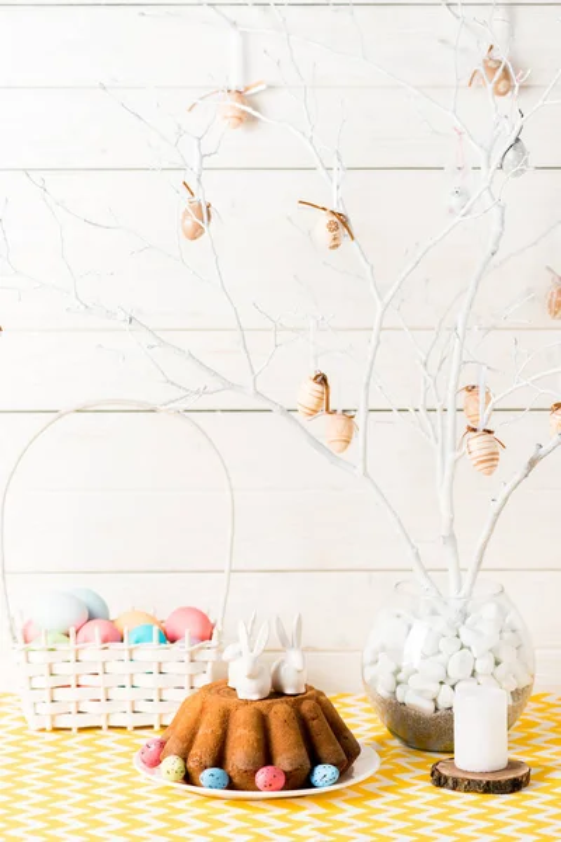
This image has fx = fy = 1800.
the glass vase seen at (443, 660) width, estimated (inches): 7.8
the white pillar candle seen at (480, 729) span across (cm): 5.8
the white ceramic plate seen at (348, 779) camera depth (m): 2.010
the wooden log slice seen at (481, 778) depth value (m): 1.983
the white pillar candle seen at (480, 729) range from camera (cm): 199.2
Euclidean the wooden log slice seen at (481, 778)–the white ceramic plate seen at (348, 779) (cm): 14.8
